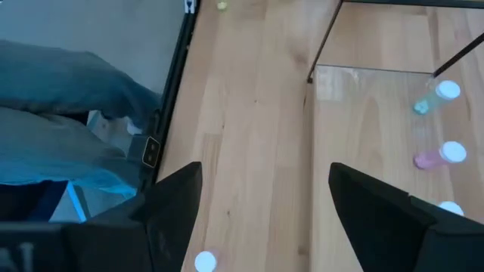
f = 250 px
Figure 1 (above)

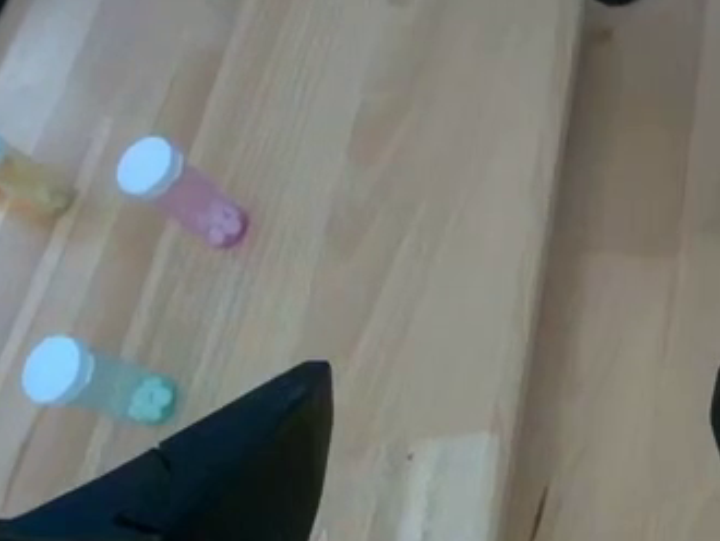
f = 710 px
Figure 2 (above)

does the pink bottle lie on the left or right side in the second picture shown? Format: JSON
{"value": "left"}
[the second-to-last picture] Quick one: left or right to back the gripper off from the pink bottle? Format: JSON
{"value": "left"}
